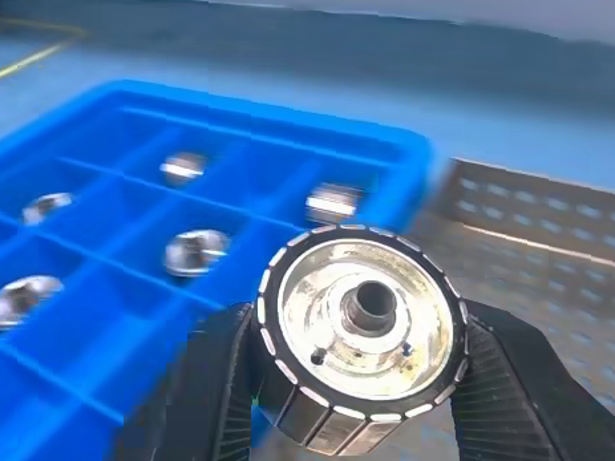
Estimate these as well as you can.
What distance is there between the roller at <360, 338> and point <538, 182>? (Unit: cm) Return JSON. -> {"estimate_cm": 23.4}
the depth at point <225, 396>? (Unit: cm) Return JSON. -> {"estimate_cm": 6.9}
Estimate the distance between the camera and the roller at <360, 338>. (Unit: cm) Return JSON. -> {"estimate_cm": 8.7}
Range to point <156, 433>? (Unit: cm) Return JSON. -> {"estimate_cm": 6.4}
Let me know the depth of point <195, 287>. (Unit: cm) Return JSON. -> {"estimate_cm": 22.6}
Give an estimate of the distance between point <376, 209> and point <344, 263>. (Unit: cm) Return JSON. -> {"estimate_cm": 15.2}
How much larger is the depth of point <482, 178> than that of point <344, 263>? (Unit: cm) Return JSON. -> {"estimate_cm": 19.7}
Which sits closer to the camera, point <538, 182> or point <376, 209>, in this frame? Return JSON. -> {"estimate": "point <376, 209>"}
